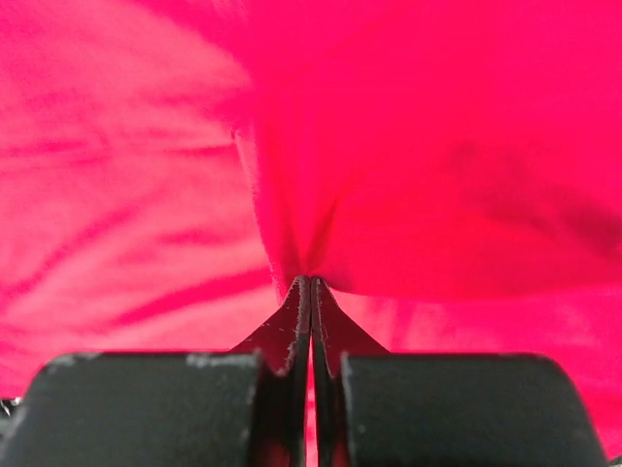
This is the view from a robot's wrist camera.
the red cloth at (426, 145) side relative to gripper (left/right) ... right
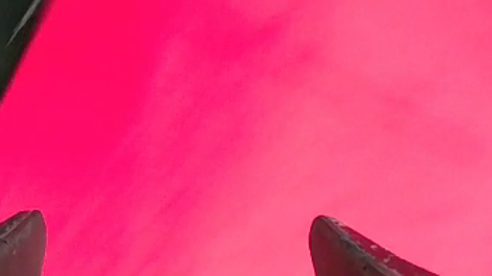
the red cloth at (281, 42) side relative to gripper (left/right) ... right
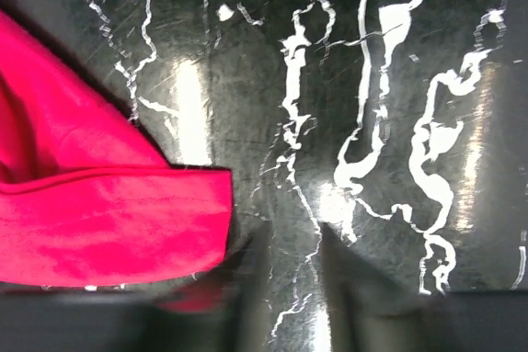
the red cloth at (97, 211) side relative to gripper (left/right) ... left
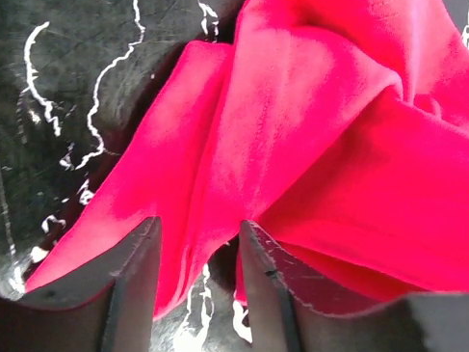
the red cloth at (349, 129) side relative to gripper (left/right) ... right
